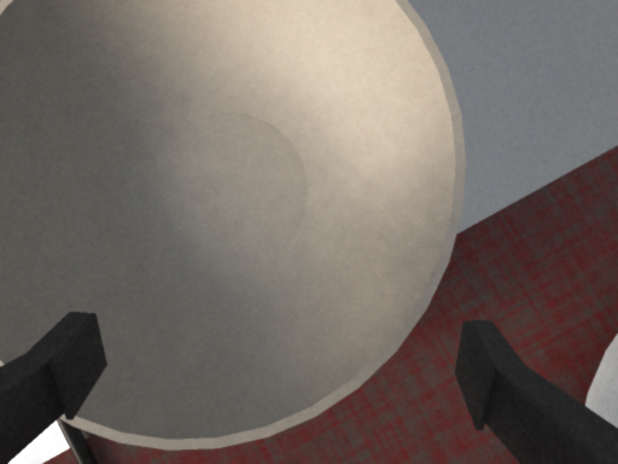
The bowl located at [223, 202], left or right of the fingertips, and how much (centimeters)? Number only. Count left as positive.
3.0
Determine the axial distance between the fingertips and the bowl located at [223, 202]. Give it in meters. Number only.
0.082
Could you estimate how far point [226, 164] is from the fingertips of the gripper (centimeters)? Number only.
9.7
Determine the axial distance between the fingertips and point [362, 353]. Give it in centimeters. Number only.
1.6
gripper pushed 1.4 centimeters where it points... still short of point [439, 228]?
yes
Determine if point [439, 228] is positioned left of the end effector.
no
